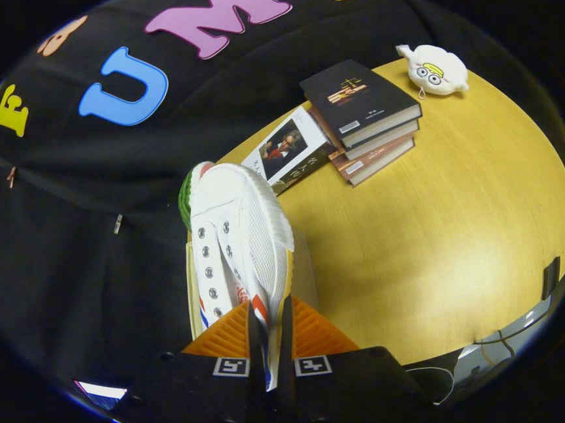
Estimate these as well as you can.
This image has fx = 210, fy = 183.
**Question:** Work out how far the pale box wall near x=192, y=285 is from the camera's viewpoint.
**Answer:** 0.377 meters.

**Question:** Work out how far the white canvas shoe near x=237, y=234 is from the camera's viewpoint.
**Answer:** 0.141 meters.

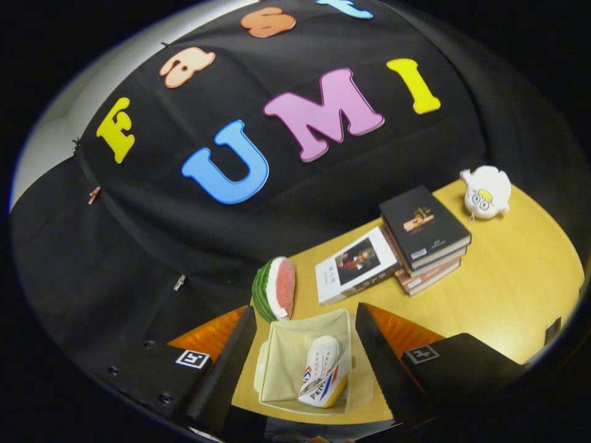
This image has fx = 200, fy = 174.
**Question:** Work out how far the storage box near x=282, y=360 is from the camera's viewpoint.
**Answer:** 0.369 meters.

**Question:** Work out how far the spot at x=302, y=303 is from the camera's viewpoint.
**Answer:** 0.639 meters.

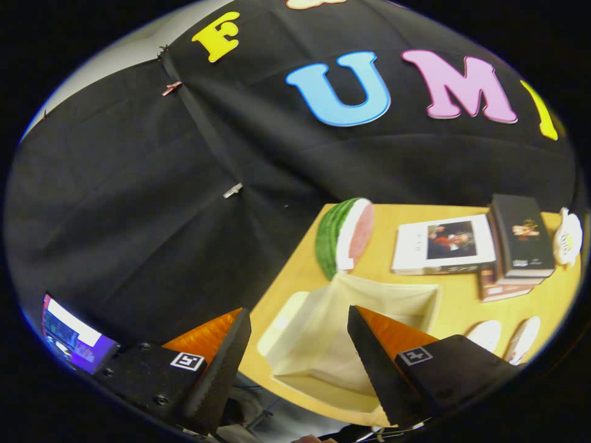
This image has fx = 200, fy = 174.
**Question:** Work out how far the translucent white storage box near x=392, y=298 is from the camera's viewpoint.
**Answer:** 0.295 meters.

**Question:** Work out how far the white book near x=444, y=245 is from the camera's viewpoint.
**Answer:** 0.399 meters.

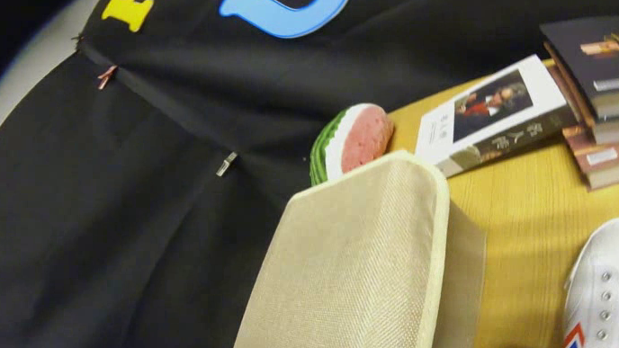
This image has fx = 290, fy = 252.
**Question:** Work out how far the watermelon-slice toy near x=354, y=141 is from the camera's viewpoint.
**Answer:** 0.556 meters.

**Question:** Work out how far the white-covered book near x=493, y=117 is from the camera's viewpoint.
**Answer:** 0.347 meters.

